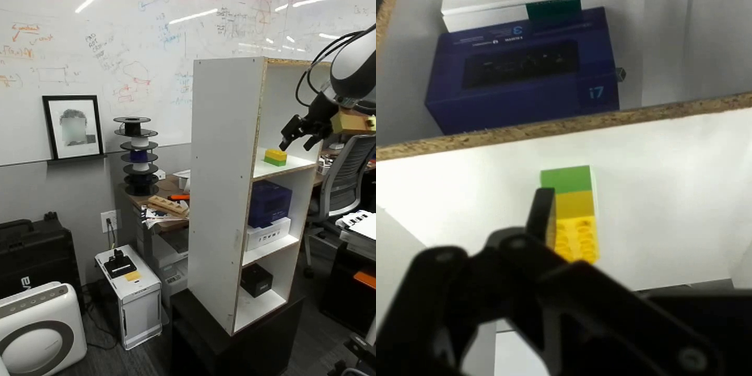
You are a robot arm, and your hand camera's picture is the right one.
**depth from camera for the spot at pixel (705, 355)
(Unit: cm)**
6.7 cm

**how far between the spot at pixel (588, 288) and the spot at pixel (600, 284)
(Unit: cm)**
0.3 cm

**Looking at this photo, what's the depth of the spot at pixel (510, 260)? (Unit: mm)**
106 mm

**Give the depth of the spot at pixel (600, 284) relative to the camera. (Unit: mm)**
88 mm

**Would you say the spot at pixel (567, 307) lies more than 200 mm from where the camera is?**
No

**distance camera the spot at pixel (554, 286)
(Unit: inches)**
3.5 in

